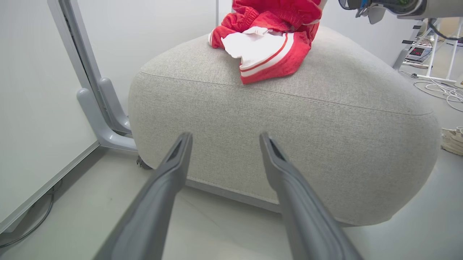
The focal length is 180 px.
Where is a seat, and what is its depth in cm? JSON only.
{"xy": [348, 118], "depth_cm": 23.8}
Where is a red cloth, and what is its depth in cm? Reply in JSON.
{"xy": [282, 15], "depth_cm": 30.3}
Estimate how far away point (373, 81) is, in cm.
26.2
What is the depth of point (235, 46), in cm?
28.8
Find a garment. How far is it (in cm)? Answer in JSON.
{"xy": [264, 34], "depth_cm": 27.5}
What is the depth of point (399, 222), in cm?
42.1
